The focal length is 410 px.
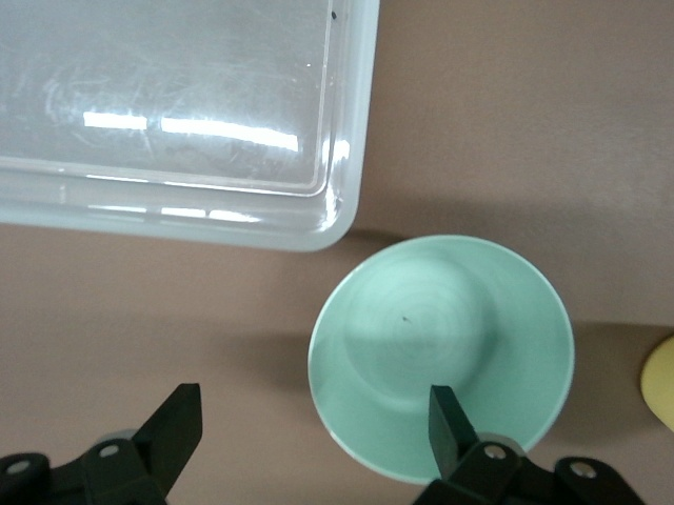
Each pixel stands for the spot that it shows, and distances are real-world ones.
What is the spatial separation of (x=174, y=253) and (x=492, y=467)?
0.586 ft

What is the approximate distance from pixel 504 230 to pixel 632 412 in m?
0.134

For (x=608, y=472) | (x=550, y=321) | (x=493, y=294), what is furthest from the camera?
(x=493, y=294)

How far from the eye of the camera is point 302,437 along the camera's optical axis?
0.235m

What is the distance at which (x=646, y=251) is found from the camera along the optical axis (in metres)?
0.219

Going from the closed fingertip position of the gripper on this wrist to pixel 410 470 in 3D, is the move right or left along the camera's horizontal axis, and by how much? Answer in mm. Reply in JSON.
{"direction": "right", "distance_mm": 43}

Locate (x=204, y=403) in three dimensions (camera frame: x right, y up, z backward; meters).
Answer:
(-0.077, -0.083, -0.231)

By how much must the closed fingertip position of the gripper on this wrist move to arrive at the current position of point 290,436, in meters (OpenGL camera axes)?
(-0.019, -0.041, -0.071)

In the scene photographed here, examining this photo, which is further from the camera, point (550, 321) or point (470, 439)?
point (550, 321)

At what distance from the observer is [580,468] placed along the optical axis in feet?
0.317

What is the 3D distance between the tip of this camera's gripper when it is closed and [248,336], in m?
0.075

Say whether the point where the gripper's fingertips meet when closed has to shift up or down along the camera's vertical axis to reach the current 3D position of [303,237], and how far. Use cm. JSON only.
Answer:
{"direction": "up", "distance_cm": 7.2}

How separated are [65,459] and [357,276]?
0.205 meters

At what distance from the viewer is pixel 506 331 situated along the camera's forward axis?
0.217 m

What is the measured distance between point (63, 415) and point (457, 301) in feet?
0.758

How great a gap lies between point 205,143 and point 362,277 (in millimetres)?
105

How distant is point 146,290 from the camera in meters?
0.219

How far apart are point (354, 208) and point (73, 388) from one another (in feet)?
0.620

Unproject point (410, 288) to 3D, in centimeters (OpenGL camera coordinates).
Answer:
(3.7, -1.7, -21.9)

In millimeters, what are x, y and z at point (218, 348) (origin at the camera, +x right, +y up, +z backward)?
(-67, -51, -225)

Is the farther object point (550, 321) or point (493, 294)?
point (493, 294)

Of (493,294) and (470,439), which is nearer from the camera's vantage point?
(470,439)

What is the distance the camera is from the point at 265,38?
19.9cm

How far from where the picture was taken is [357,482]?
0.241 m

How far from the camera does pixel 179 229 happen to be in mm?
209

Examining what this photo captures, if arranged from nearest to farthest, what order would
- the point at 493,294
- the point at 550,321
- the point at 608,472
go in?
1. the point at 608,472
2. the point at 550,321
3. the point at 493,294

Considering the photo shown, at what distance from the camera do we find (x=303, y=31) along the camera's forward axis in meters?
0.198
